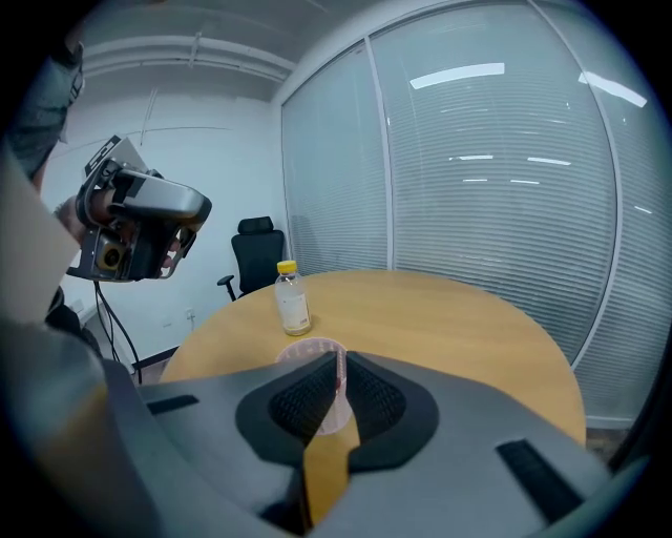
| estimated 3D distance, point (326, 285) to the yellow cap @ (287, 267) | 38.7 centimetres |
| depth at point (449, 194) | 60.3 centimetres |
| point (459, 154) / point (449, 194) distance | 19.5 centimetres |
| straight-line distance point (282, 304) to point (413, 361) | 29.2 centimetres |
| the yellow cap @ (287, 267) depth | 32.8 centimetres |
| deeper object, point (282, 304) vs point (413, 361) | point (282, 304) |
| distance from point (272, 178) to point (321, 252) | 112.0 centimetres |
